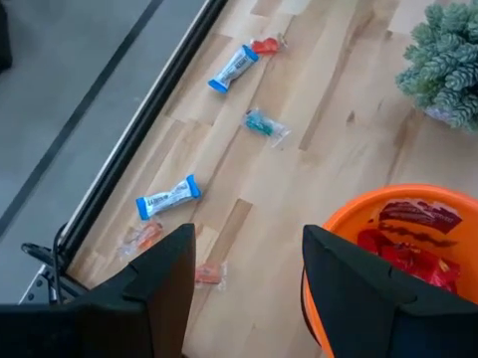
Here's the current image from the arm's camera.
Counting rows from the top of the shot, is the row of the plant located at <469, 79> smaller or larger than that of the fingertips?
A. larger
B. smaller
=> B
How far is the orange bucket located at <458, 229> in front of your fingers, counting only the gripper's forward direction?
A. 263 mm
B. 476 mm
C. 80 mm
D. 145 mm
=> D
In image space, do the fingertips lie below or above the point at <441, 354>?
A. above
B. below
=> A
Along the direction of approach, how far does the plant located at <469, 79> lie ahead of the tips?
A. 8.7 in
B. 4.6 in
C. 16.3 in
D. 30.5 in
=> A
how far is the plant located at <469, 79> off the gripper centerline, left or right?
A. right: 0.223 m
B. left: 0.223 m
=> A
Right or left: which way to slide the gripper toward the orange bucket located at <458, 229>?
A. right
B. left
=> A
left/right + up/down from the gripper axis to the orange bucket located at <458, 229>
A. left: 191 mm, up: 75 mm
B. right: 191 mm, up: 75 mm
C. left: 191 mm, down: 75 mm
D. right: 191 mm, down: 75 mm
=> D
